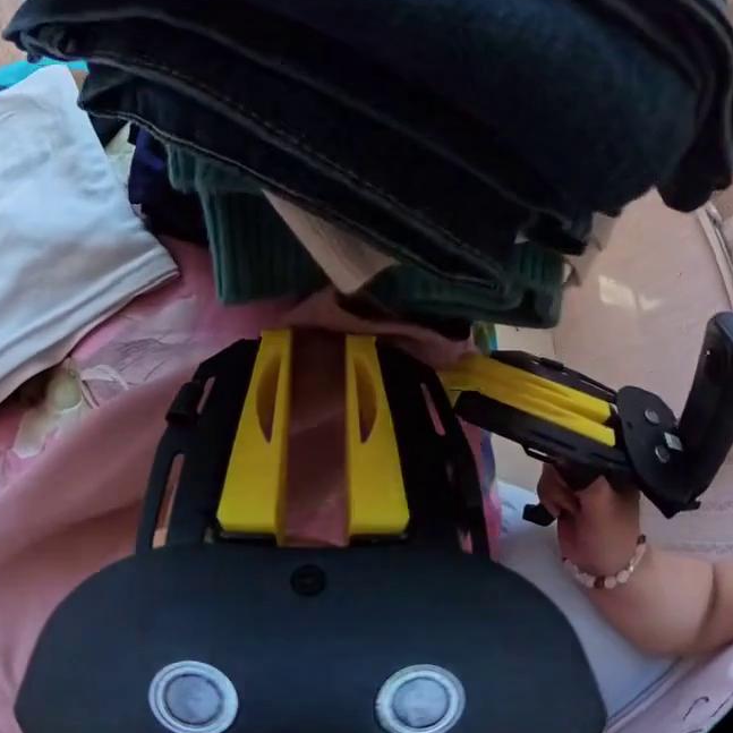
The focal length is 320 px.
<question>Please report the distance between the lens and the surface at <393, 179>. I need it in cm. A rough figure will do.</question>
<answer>6 cm</answer>
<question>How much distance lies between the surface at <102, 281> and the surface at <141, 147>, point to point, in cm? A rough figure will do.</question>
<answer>9 cm</answer>
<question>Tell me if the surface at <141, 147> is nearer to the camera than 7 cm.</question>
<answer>No</answer>
